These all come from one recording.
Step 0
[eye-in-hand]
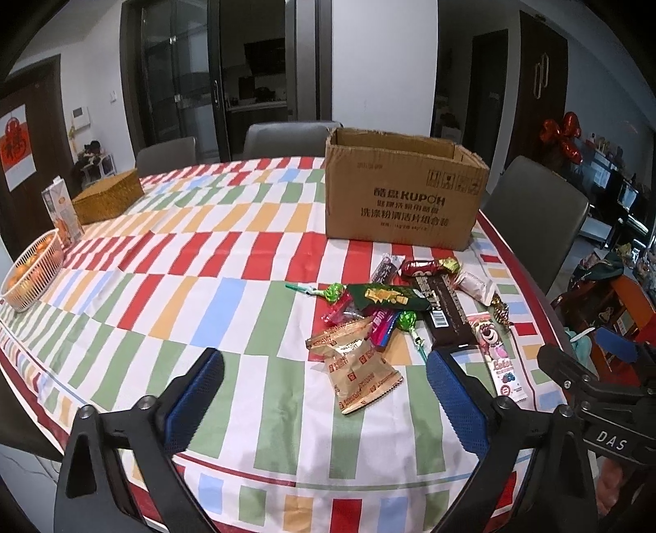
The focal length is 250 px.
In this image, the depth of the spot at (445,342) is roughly 239 mm.
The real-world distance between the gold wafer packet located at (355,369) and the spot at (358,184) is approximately 237 mm.
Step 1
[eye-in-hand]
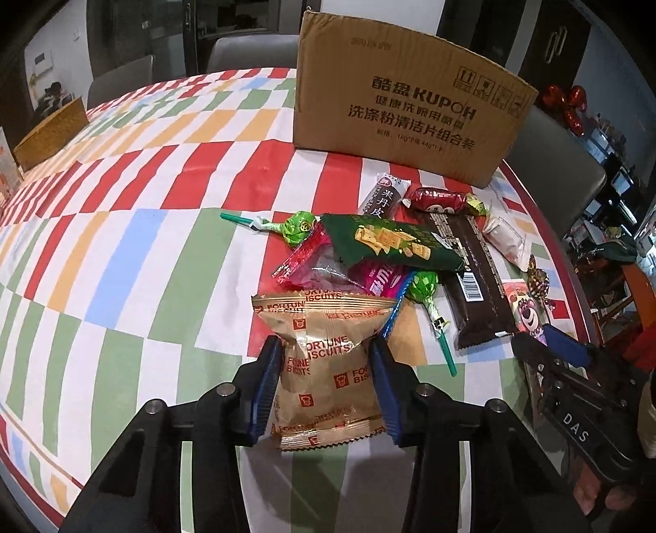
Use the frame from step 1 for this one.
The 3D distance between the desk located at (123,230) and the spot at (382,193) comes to 225 mm.
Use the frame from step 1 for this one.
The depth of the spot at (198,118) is 281 mm.
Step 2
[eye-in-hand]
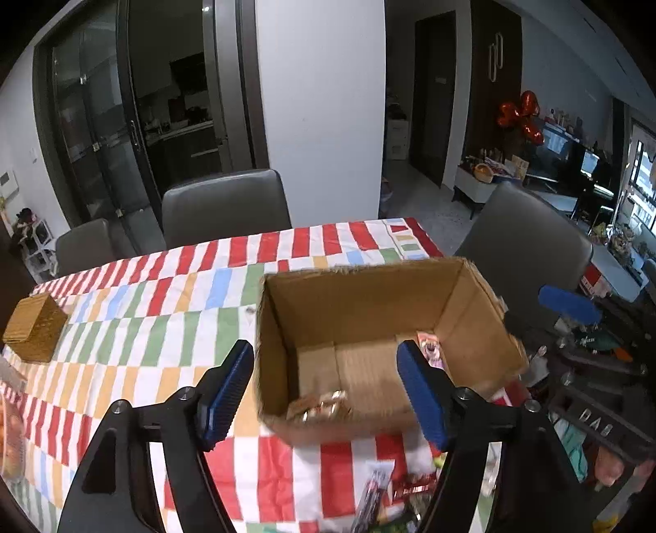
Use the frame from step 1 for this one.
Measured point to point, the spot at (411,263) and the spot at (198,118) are 358 mm apart.
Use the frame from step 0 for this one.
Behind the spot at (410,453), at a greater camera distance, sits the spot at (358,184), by 153 mm.
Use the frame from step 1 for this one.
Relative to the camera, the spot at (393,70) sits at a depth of 153 mm.
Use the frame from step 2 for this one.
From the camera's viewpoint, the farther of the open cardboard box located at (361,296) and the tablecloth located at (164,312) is the tablecloth.
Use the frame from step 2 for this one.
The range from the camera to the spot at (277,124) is 1030 mm.
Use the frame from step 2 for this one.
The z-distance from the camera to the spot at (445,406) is 71 mm.
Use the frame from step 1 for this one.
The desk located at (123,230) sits 166 mm from the camera.
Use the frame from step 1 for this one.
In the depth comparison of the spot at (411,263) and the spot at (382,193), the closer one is the spot at (411,263).
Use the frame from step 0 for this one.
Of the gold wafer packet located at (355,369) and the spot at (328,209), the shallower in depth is the gold wafer packet located at (355,369).
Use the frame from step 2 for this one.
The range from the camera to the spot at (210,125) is 2414 mm.
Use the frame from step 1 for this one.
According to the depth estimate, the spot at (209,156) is 224 mm from the camera.
